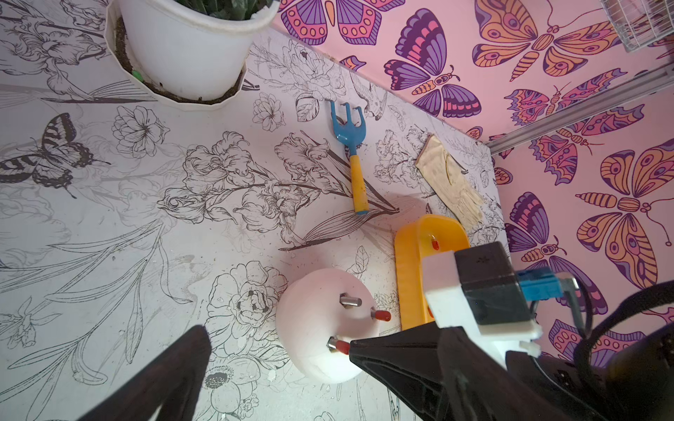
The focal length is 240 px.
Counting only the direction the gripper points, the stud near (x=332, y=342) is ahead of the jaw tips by 87 mm.
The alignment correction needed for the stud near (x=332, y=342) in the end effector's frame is 7 mm right and 126 mm down.
